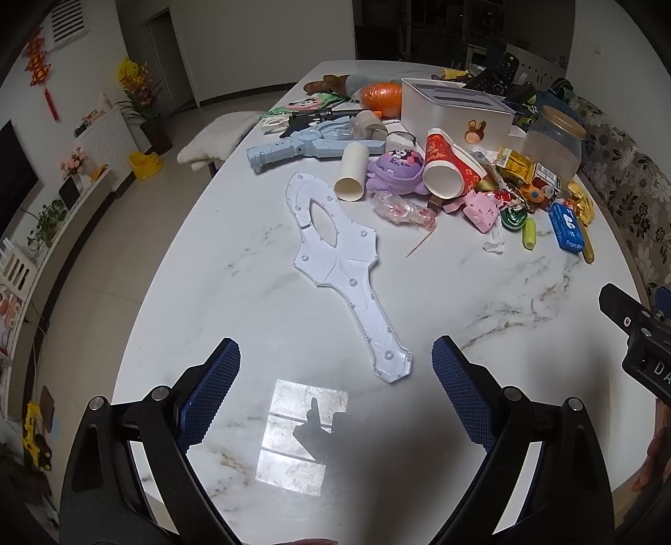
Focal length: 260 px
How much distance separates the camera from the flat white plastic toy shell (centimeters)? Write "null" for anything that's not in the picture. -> 27.7 centimetres.
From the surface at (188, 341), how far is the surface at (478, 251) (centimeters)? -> 34.8 centimetres.
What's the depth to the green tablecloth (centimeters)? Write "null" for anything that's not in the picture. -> null
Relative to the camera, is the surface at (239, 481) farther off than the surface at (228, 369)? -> Yep.
